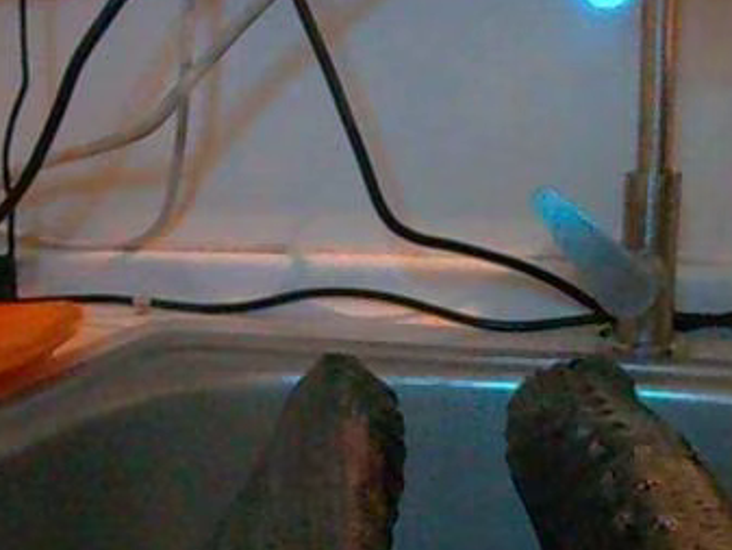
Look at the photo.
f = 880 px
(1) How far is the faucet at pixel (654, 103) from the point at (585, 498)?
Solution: about 35.8 centimetres
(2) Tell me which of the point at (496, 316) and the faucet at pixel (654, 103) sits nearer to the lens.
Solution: the faucet at pixel (654, 103)
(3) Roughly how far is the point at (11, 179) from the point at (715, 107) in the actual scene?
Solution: about 42.0 centimetres
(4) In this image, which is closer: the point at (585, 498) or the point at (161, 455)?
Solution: the point at (585, 498)
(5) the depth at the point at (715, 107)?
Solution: about 44.5 centimetres
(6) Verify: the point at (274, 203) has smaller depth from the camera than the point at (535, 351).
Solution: nope
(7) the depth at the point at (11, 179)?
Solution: about 55.8 centimetres
